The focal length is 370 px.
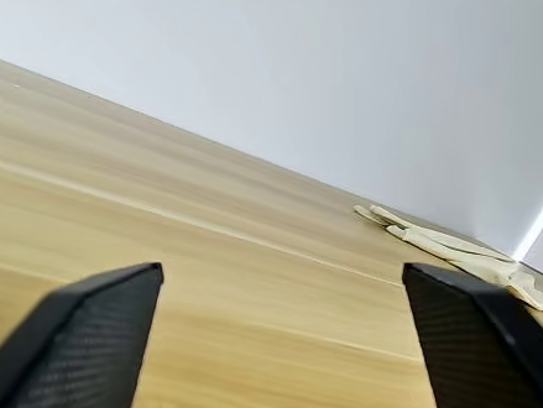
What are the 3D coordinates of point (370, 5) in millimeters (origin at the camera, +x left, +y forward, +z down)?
(-149, 622, -300)

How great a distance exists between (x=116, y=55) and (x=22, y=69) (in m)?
0.13

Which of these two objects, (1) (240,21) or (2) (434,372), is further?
(1) (240,21)

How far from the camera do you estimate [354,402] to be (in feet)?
0.57

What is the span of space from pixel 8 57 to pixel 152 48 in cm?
19.6

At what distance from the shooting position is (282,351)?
187mm

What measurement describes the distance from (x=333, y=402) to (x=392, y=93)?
0.61 m

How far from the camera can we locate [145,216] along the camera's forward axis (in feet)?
0.91

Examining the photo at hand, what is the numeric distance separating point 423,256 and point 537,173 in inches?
18.28

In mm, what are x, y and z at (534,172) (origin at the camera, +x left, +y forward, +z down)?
(-546, 829, -62)

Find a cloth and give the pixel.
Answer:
(465,256)

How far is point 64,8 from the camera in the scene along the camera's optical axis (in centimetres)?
51.5

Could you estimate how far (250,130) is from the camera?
2.100ft

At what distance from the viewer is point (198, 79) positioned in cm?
59.3

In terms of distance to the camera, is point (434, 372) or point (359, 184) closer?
point (434, 372)

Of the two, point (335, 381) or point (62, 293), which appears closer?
point (62, 293)

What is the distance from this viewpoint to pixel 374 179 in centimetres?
73.0

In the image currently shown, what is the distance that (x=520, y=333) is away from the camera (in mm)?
62
